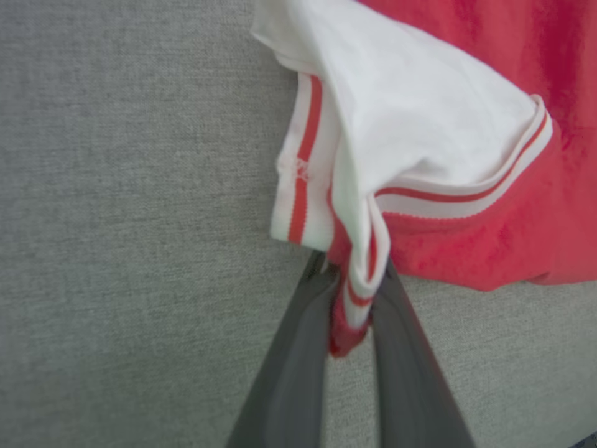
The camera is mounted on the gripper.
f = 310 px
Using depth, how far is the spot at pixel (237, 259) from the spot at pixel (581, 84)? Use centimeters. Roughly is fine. roughly 23 cm
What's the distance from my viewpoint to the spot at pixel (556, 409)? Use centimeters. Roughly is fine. roughly 16 cm
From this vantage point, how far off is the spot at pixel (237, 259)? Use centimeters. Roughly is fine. roughly 12 cm
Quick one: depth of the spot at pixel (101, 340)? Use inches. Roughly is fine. roughly 5 in
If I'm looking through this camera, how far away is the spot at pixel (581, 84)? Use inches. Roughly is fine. roughly 6 in
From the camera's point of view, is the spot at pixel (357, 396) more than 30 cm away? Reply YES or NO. NO
